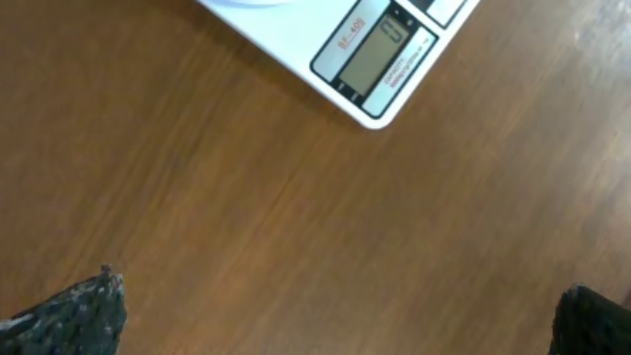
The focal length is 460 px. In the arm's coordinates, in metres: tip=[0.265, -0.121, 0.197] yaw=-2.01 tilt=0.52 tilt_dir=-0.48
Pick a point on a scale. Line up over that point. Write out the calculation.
Scale: at (353, 0)
Going straight down, the gripper lands at: (337, 215)
Offset right in the image ≈ 0.008 m
Offset up in the image ≈ 0.133 m
Image right, in the arm's axes = (cos(yaw), sin(yaw)) = (cos(-2.01), sin(-2.01)) = (-0.425, -0.905)
Image up, in the arm's axes = (-sin(yaw), cos(yaw)) = (0.905, -0.425)
Move = offset right × image right + offset up × image up = 0.008 × (-0.425, -0.905) + 0.133 × (0.905, -0.425) = (0.117, -0.064) m
Goal = tip + move = (0.265, -0.121) + (0.117, -0.064) = (0.382, -0.185) m
Distance to move = √(0.117² + (-0.064)²) = 0.133 m
Lined up before moving (within 0.02 m)? 0.133 ≥ 0.02, so no
